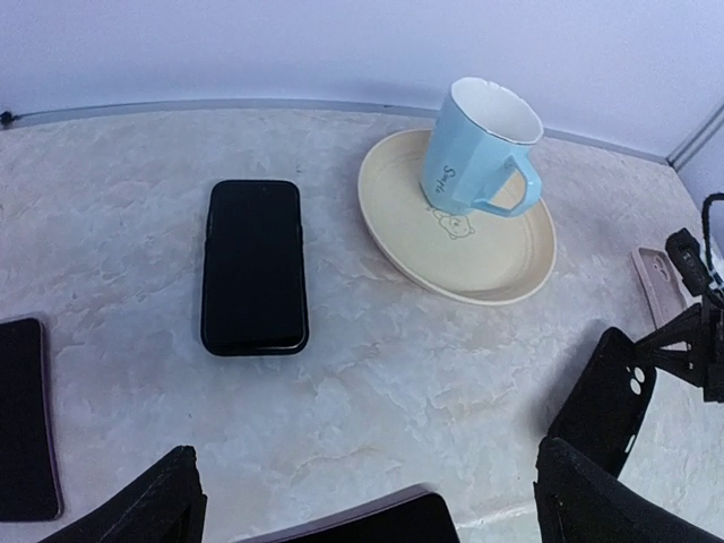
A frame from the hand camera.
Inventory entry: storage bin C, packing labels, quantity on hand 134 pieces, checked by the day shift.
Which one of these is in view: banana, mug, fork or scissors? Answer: Mug
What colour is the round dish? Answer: Cream
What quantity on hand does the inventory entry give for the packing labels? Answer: 134 pieces
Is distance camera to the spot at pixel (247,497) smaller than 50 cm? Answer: Yes
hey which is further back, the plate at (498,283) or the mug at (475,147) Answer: The plate
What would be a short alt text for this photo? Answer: Mug on a plate near phones
